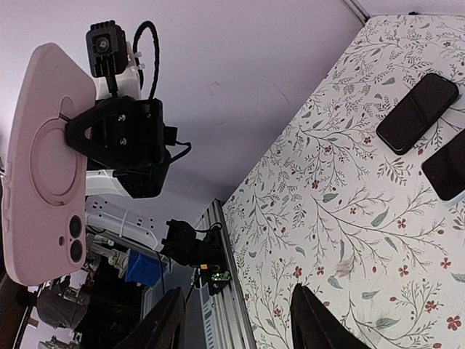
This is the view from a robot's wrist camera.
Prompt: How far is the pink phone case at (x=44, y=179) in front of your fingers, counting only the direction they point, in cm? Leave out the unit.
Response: 4.2

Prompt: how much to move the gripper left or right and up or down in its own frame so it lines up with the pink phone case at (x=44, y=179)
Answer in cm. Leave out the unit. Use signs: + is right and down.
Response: [-11.3, -3.4]

